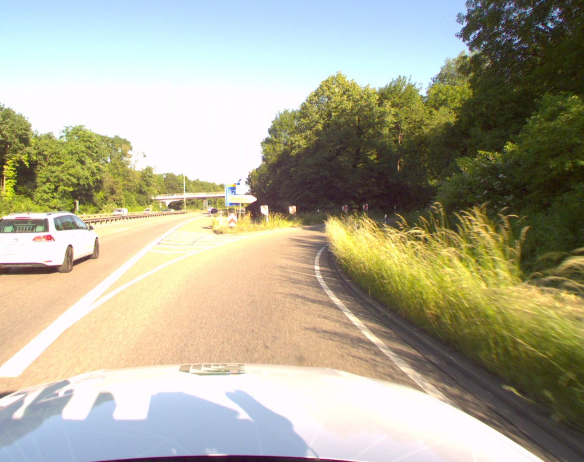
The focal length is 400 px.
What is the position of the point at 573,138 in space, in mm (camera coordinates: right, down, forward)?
(6578, -2242, 11315)

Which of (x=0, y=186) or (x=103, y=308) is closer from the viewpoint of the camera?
(x=103, y=308)

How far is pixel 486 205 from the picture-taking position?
49.0ft

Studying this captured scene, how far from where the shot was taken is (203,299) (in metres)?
6.81

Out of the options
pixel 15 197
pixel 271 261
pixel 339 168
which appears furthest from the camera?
pixel 15 197

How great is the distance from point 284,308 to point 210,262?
5.31 meters

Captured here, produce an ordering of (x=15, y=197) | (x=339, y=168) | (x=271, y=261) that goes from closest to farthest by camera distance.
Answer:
(x=271, y=261) → (x=339, y=168) → (x=15, y=197)

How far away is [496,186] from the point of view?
1500cm

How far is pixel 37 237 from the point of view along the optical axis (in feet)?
23.6

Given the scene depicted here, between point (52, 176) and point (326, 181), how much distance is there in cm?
4972

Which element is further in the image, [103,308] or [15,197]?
[15,197]

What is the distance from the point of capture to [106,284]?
7589mm

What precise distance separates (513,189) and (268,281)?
969cm

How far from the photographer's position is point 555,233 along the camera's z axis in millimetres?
10437

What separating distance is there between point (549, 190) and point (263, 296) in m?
9.62

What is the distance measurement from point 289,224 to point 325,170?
54.3 ft

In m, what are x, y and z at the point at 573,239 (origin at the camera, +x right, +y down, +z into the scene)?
(5.96, 0.14, 10.38)

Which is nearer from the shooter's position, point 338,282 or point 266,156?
point 338,282

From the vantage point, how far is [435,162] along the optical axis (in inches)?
1062

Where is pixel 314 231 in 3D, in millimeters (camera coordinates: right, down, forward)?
(1216, 9, 27230)

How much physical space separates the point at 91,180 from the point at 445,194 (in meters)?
71.7

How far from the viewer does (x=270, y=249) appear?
16.2 m

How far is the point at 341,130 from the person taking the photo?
45960 mm
